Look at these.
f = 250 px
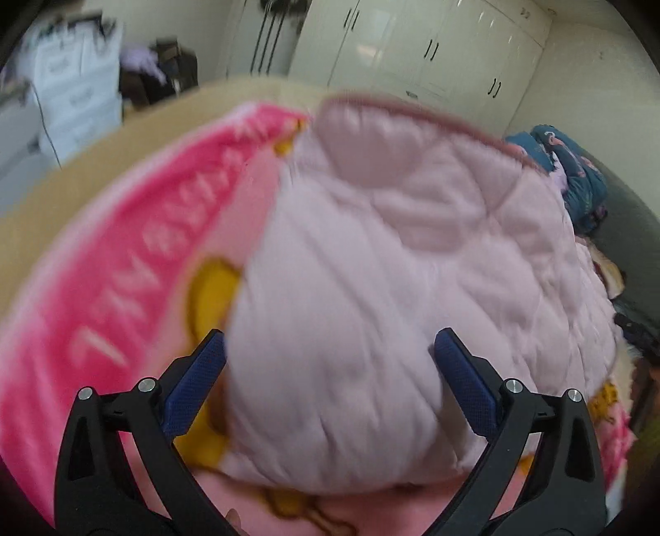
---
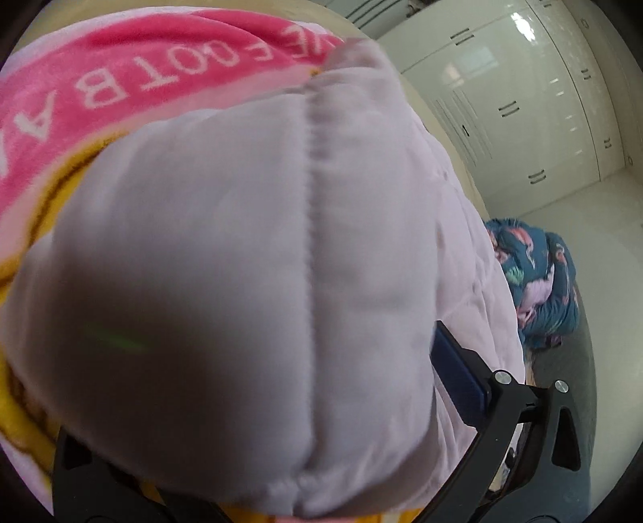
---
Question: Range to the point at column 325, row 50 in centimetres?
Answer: 24.8 centimetres

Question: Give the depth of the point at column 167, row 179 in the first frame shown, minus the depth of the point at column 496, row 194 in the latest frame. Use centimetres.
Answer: -191.3 centimetres

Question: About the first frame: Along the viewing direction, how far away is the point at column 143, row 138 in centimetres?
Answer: 33.4 centimetres

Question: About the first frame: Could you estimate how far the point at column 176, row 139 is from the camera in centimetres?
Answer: 35.4 centimetres

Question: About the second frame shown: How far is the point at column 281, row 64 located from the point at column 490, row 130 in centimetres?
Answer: 250.6 centimetres

